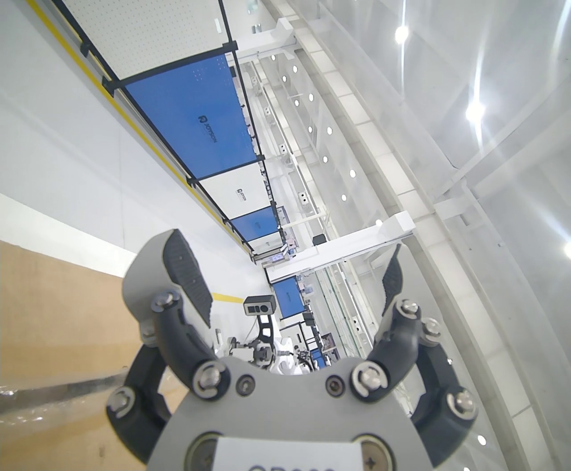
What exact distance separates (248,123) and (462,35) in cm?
398.7

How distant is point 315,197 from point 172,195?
5642mm

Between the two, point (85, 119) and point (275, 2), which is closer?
point (85, 119)

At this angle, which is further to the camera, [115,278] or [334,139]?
[334,139]

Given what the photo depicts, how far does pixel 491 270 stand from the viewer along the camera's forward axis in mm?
4015

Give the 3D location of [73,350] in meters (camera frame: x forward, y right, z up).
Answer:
(0.175, -0.195, -0.103)

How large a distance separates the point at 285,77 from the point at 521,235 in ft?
28.067

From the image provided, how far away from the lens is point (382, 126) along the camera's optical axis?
17.388 ft

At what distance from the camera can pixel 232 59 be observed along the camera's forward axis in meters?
1.824

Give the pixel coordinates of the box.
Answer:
(54, 303)

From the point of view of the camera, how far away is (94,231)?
3.851ft

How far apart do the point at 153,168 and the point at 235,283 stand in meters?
2.148

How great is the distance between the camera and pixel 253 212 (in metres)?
4.134

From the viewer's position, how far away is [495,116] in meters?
3.196

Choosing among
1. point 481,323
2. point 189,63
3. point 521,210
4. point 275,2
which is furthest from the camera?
point 275,2

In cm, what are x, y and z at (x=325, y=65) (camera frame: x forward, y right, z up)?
(601.4, 100.8, 495.7)

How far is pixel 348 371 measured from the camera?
63mm

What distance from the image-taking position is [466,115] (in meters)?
3.595
